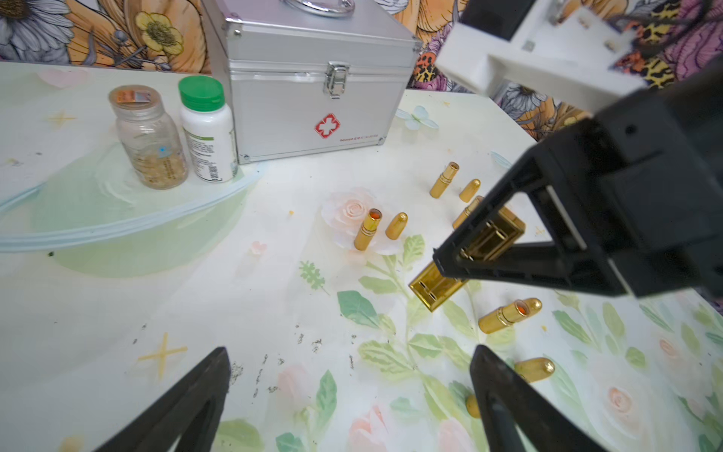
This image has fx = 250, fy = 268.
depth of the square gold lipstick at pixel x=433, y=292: 16.9 centimeters
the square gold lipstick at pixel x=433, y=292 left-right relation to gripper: right
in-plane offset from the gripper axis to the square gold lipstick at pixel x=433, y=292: 5.3 centimeters right, then 3.0 centimeters down
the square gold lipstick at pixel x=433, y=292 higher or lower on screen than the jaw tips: higher
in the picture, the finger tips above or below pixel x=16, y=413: above
